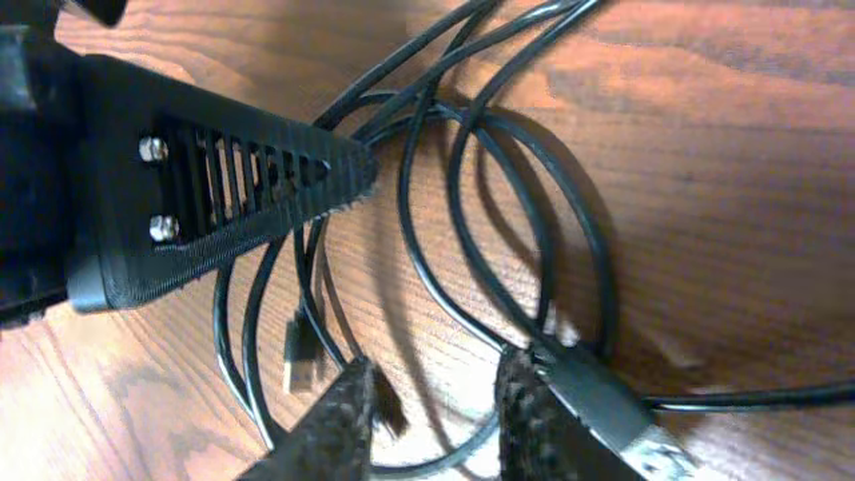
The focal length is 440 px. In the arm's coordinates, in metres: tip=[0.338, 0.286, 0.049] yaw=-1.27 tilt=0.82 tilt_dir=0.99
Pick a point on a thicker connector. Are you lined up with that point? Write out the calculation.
Thicker connector: pixel (603, 400)
Going straight down, the gripper lands at: (520, 371)
Offset right in the picture ≈ 0.027 m
Offset up in the picture ≈ -0.005 m
Picture right, in the arm's axes = (cos(yaw), sin(yaw)) = (cos(-1.27), sin(-1.27)) = (0.296, -0.955)
Picture up, in the arm's axes = (-sin(yaw), cos(yaw)) = (0.955, 0.296)
Move = offset right * picture right + offset up * picture up = 0.027 * (0.296, -0.955) + (-0.005) * (0.955, 0.296) = (0.003, -0.027) m
Target = tip + move = (0.338, 0.286) + (0.003, -0.027) = (0.341, 0.259) m
Length of the move = sqrt(0.003^2 + (-0.027)^2) = 0.027 m
Lined up (within 0.02 m)? 0.027 >= 0.02, so no
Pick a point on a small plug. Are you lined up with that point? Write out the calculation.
Small plug: pixel (301, 354)
Going straight down, the gripper lands at: (520, 371)
Offset right in the picture ≈ -0.103 m
Offset up in the picture ≈ -0.001 m
Picture right, in the arm's axes = (cos(yaw), sin(yaw)) = (cos(-1.27), sin(-1.27)) = (0.296, -0.955)
Picture up, in the arm's axes = (-sin(yaw), cos(yaw)) = (0.955, 0.296)
Move = offset right * picture right + offset up * picture up = -0.103 * (0.296, -0.955) + (-0.001) * (0.955, 0.296) = (-0.031, 0.098) m
Target = tip + move = (0.338, 0.286) + (-0.031, 0.098) = (0.307, 0.384) m
Length of the move = sqrt((-0.031)^2 + 0.098^2) = 0.103 m
Lined up (within 0.02 m)? 0.103 >= 0.02, so no
